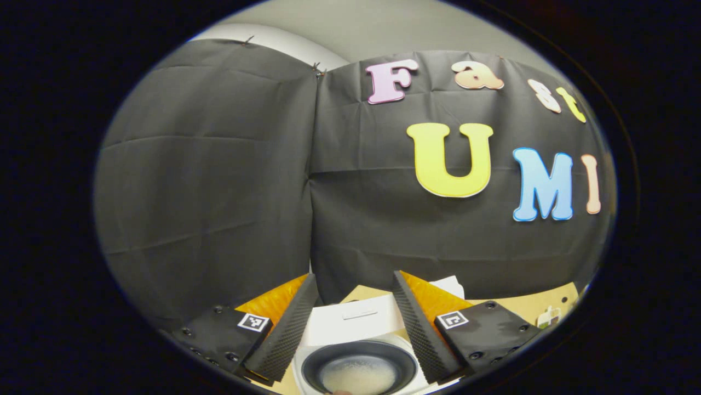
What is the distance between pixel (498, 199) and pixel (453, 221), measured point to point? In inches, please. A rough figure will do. 8
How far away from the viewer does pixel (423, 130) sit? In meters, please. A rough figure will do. 0.60
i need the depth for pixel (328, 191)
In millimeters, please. 859
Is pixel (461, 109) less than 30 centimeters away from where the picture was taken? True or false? false
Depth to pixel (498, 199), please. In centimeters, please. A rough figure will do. 46
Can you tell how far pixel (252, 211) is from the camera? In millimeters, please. 647
